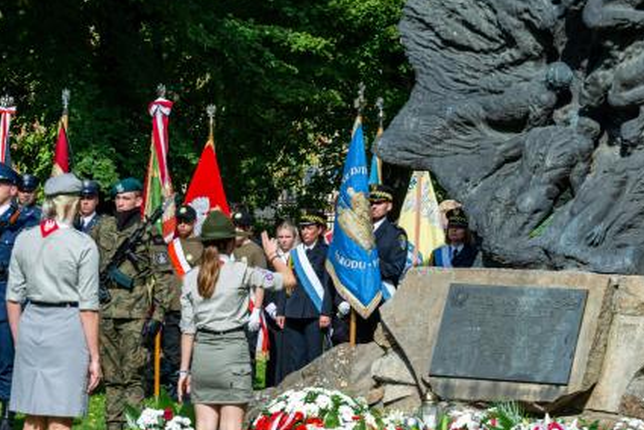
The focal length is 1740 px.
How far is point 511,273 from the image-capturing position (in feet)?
43.9

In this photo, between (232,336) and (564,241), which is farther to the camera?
(564,241)

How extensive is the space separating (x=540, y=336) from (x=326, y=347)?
5.73 metres

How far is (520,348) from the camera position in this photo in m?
12.9

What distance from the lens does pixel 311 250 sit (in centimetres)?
1761

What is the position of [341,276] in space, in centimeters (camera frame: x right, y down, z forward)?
(19, 58, 1635)

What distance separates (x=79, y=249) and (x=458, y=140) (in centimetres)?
556

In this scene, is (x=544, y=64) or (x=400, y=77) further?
(x=400, y=77)

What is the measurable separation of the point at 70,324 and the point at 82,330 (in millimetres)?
76

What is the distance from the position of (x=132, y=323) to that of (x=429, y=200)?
8.67 metres

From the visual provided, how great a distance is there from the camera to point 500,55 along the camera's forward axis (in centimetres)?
1455

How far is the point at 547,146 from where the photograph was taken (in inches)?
540

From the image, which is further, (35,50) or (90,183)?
(35,50)

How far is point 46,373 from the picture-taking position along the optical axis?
9.55m

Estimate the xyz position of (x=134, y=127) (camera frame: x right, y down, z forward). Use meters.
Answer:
(-3.08, -1.43, 28.53)

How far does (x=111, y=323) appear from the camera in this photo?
45.4ft

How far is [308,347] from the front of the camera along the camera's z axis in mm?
17438

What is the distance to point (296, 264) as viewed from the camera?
17.4 m

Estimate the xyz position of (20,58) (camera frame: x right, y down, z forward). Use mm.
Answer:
(-5057, -2630, 29198)

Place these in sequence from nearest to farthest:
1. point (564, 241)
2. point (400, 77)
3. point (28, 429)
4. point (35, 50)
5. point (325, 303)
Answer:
point (28, 429)
point (564, 241)
point (325, 303)
point (35, 50)
point (400, 77)

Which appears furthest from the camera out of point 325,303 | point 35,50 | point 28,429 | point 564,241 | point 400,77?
point 400,77

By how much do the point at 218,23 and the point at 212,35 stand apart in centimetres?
35

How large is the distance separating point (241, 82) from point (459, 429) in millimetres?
18555
